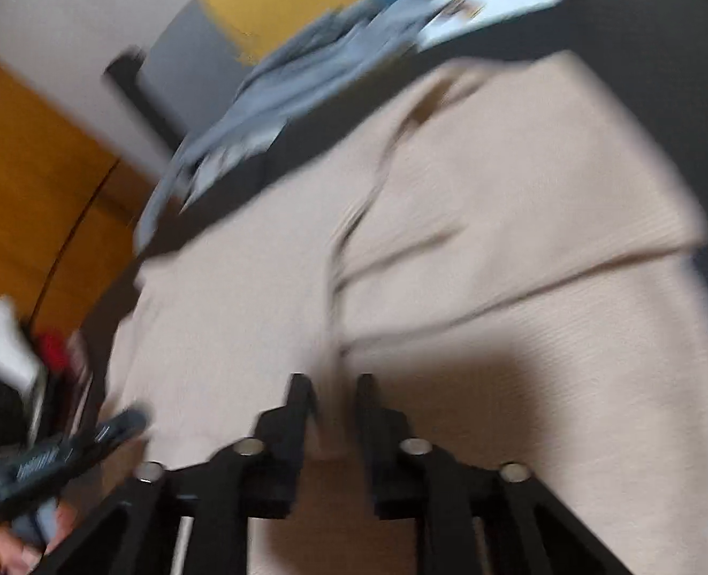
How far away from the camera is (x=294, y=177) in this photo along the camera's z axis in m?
0.263

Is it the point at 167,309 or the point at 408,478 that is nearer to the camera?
the point at 408,478

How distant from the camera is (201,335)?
0.753 feet

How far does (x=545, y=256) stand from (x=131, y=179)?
62.61 inches

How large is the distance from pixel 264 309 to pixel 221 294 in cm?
5.7

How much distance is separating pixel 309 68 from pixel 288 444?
30.67 inches

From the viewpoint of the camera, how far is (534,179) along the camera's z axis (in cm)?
13.4

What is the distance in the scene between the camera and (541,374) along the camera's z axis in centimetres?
10.1

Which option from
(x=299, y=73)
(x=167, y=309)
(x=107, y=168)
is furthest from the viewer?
(x=107, y=168)

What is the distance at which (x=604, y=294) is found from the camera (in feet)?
0.321

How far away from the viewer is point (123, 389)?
10.76 inches

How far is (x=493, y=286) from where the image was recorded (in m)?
0.123

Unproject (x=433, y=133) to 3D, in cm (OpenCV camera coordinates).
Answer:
(5.1, -9.6, 18.7)

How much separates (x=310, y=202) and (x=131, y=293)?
1.296 feet

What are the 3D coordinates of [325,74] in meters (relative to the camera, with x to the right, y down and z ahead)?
(-0.052, -0.447, 0.586)

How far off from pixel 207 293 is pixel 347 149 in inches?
6.22

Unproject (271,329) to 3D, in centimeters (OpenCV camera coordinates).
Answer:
(-4.9, 2.5, 18.9)

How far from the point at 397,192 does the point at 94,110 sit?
1594 millimetres

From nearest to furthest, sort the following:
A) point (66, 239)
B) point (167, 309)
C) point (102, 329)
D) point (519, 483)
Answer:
point (519, 483) < point (167, 309) < point (102, 329) < point (66, 239)

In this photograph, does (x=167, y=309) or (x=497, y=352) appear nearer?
(x=497, y=352)

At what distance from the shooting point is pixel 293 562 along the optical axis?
11.0cm

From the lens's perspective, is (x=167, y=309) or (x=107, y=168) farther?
(x=107, y=168)

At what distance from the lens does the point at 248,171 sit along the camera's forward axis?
0.361m
